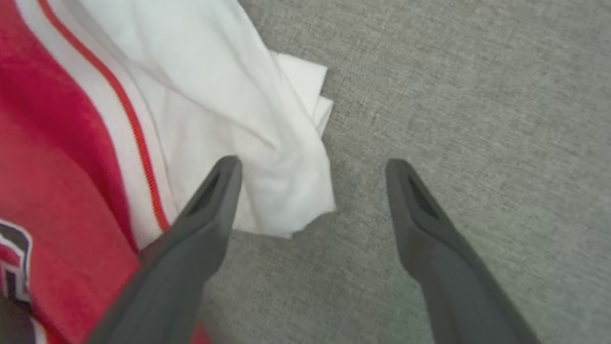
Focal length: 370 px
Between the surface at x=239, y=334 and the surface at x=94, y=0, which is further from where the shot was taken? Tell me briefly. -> The surface at x=239, y=334 sits farther back.
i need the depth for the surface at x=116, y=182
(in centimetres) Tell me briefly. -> The depth is 12.3 cm.
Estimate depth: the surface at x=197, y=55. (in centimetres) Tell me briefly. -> Looks like 10.3 cm.
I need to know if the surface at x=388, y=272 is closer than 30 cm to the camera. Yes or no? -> yes
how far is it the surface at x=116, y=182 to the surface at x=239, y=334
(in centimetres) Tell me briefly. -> Around 6.9 cm.
